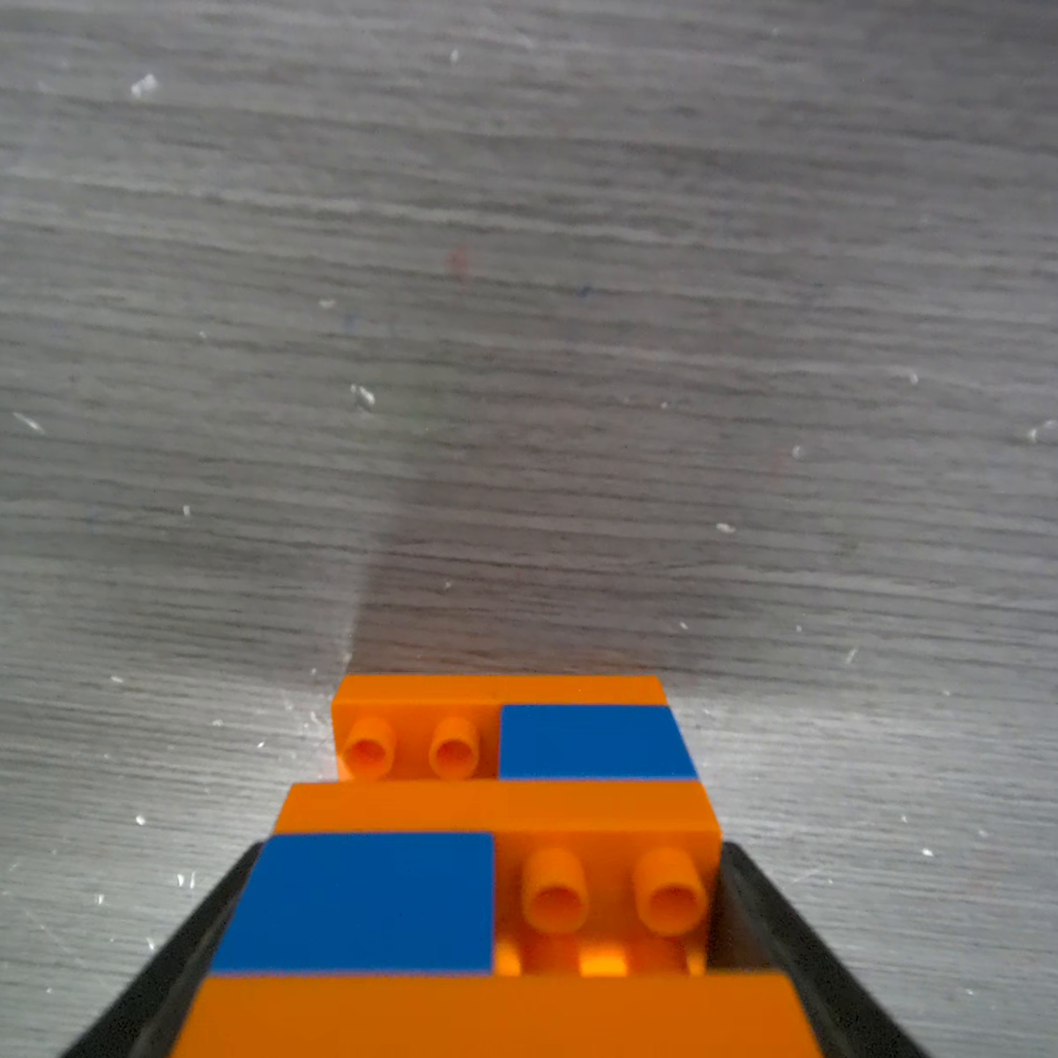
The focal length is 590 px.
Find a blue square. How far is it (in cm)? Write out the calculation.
Location: (351, 901)
Endpoints: (238, 904), (493, 904)
Span in the image = 493 - 238 = 255 px
True span: about 2.9 cm
Distance = focal length * true span / span in the image = 590 * 2.9 / 255 = 6.7 cm
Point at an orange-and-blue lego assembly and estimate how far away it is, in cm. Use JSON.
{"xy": [539, 887], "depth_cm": 7.5}
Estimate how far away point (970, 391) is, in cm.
9.9
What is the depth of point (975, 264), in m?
0.094
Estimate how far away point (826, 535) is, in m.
0.107
